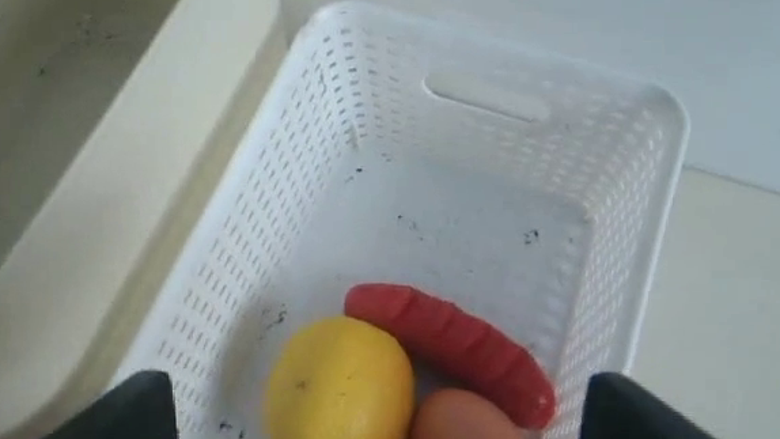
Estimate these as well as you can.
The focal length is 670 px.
**Question:** Ignore everything else; how wide is the red sausage near (x=465, y=347)?
1: 4.3 cm
2: 7.3 cm
3: 12.5 cm
4: 2.5 cm
**Answer:** 4

**Question:** Please report the distance between the lens and the yellow lemon near (x=339, y=405).
1: 74.7 cm
2: 23.2 cm
3: 41.6 cm
4: 134.0 cm
**Answer:** 2

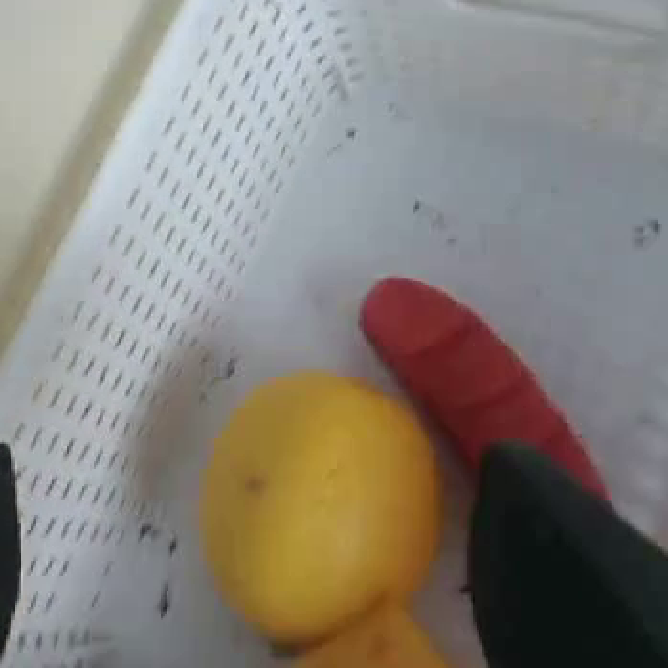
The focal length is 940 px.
**Question:** Ignore everything else; how wide is the yellow lemon near (x=318, y=515)?
1: 5.7 cm
2: 2.7 cm
**Answer:** 1

**Question:** Please report the distance between the lens and the red sausage near (x=446, y=356).
1: 11.9 cm
2: 3.1 cm
3: 23.4 cm
4: 6.1 cm
**Answer:** 3

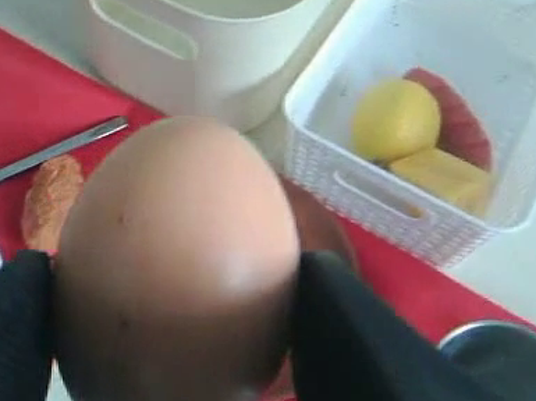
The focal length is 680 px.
**Question:** Please report the distance between the lens and the yellow lemon near (x=397, y=123).
1: 152.5 cm
2: 44.3 cm
3: 82.2 cm
**Answer:** 2

